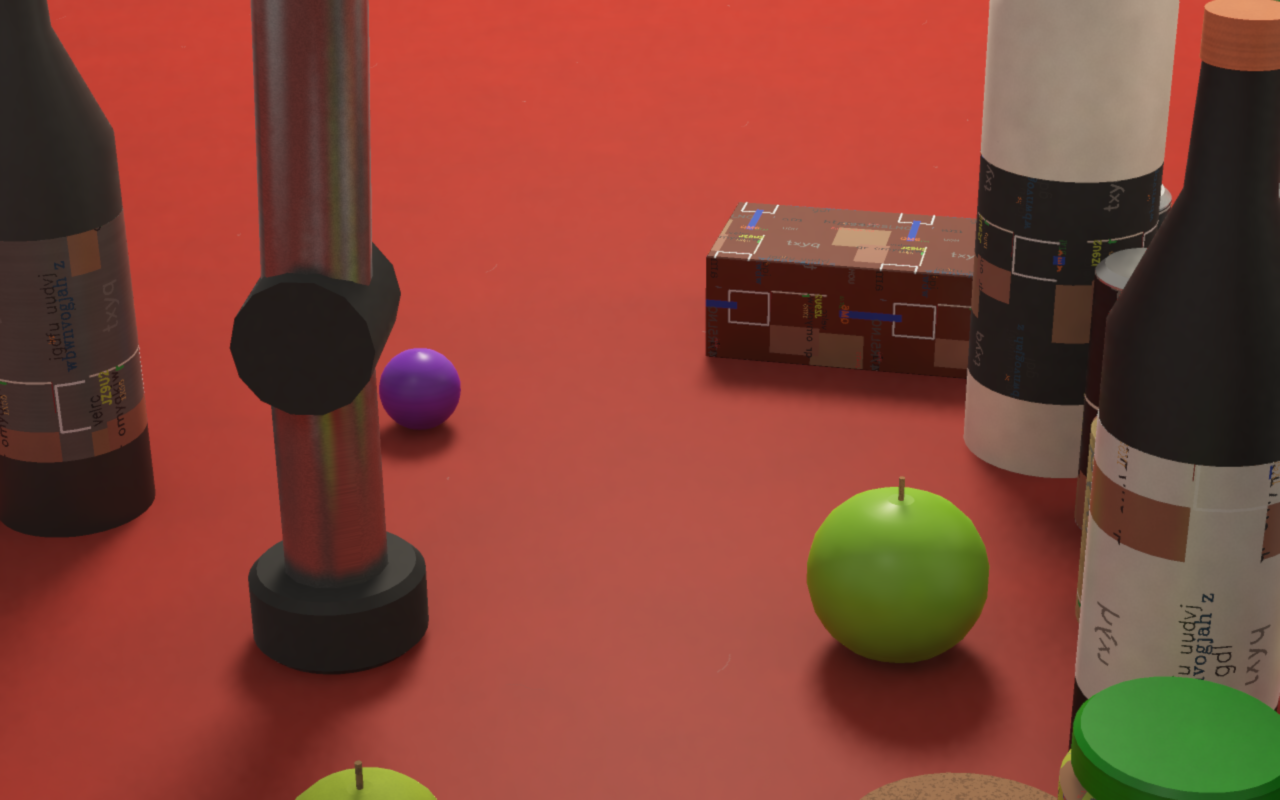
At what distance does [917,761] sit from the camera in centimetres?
83.8

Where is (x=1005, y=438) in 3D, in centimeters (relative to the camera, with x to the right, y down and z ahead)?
(18.3, 1.9, 106.7)

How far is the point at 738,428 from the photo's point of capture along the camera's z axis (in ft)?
3.68

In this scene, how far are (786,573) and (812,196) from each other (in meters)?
0.53

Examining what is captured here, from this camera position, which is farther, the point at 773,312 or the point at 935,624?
the point at 773,312

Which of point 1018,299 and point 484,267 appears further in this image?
point 484,267

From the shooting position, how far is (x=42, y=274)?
961 millimetres

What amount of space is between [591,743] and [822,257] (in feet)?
1.34

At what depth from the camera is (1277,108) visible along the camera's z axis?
0.71m

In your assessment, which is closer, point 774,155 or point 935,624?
point 935,624

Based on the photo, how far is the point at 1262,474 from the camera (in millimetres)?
739

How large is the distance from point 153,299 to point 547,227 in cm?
26.5

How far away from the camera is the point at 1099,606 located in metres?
0.79

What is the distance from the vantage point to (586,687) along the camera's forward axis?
35.04 inches

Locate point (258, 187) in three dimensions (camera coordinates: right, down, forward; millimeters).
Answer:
(-151, -84, 841)

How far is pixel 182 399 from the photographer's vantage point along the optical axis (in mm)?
1160

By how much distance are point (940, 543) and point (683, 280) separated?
1.557 feet
